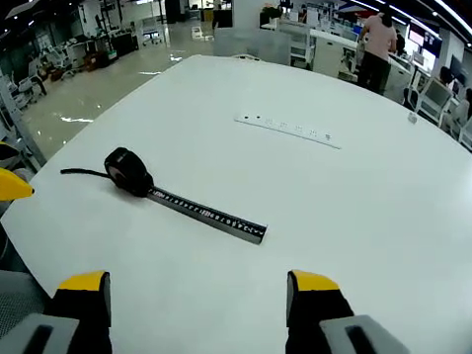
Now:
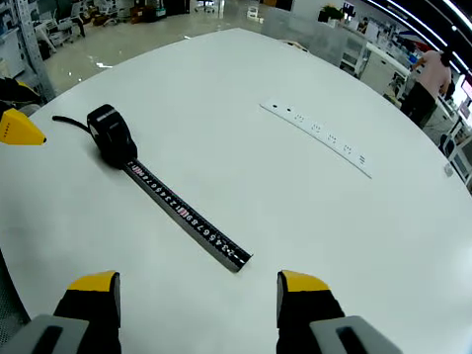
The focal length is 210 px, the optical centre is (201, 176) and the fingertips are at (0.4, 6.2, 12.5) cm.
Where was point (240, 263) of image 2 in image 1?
[260, 235]
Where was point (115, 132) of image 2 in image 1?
[134, 168]
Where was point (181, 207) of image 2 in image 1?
[203, 210]
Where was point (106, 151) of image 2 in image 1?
[128, 186]
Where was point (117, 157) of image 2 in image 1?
[139, 188]
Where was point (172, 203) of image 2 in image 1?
[195, 209]
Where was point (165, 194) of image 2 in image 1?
[187, 205]
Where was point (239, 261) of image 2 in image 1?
[259, 234]
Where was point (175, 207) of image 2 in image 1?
[199, 211]
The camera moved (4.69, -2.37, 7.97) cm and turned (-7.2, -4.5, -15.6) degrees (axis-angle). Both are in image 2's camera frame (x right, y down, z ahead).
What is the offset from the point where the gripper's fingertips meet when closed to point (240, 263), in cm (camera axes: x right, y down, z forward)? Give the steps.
Same point in image 1: (260, 235)
Lens distortion: small
With the camera's turn undone = (260, 235) rotated by (7.2, 4.5, 15.6) degrees = (261, 224)
Parallax in y = 224 − 263 = -39 px
Pixels from centre = 224 − 176 = 48 px
Depth = (focal length × move down − pixels from centre × move ahead) / parallax = (210 × (-2.37) − 48 × 7.97) / (-39) = (-497.7 − 382.56) / (-39) = -880.26 / (-39) = 22.6 cm
Right of the camera ≈ 4.5 cm
Down from the camera ≈ 10.0 cm
Offset = (right, down, depth) − fingertips = (4.5, 10.0, 22.6) − (0.4, 6.2, 12.5) = (4.1, 3.8, 10.1) cm
If I closed now, would that point be between the fingertips? no
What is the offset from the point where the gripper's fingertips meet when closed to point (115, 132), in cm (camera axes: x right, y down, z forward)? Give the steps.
Same point in image 1: (134, 168)
Lens distortion: too large to triangulate
Depth ≈ 27.5 cm
Right of the camera ≈ -12.2 cm
Down from the camera ≈ -6.2 cm
Offset = (right, down, depth) − fingertips = (-12.2, -6.2, 27.5) − (0.4, 6.2, 12.5) = (-12.6, -12.4, 15.0) cm
If I closed now, would that point be between the fingertips? no
